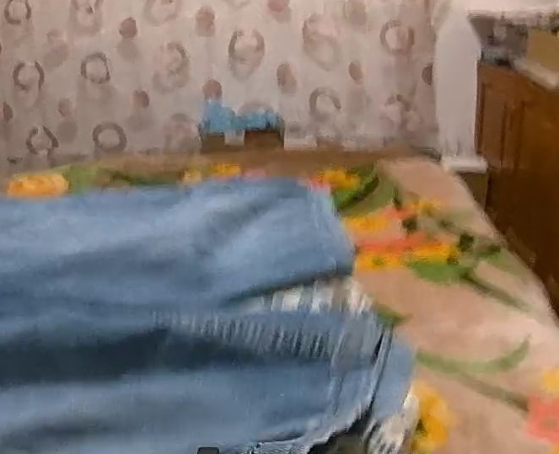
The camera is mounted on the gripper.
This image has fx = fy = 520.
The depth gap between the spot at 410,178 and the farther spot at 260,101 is 78 cm.
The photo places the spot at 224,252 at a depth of 39 cm.
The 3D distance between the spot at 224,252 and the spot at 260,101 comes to 186 cm.
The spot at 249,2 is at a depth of 203 cm.
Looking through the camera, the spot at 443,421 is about 53 cm away.
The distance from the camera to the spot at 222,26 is 206 cm.
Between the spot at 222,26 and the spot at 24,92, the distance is 90 cm.
